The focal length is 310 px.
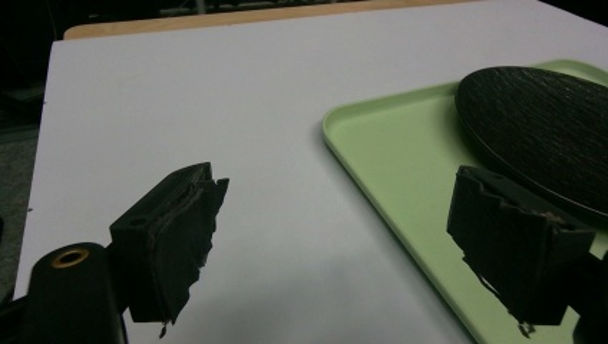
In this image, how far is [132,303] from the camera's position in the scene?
0.068 metres

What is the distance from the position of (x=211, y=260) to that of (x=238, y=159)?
0.085m

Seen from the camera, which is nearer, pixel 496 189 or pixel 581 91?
pixel 496 189

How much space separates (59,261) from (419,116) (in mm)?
285

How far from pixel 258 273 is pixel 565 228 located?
14.8cm

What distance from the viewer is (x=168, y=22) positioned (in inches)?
18.37

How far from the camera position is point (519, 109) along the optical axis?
27.7cm

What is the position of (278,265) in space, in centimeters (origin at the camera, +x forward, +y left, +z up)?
(18.4, 1.5, -5.5)

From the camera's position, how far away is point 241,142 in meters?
0.257

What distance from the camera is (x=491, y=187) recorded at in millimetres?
83

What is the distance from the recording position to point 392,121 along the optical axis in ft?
0.923

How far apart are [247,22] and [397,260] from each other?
1.381ft

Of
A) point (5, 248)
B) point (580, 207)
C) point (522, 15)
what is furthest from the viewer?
point (5, 248)

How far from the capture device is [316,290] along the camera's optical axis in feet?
0.574

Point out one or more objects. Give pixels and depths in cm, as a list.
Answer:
- plate (538, 125): 26.3 cm

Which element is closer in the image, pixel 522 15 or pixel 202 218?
pixel 202 218

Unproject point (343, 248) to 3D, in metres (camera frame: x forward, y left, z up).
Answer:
(0.194, -0.024, -0.048)

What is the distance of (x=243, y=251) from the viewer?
189 mm
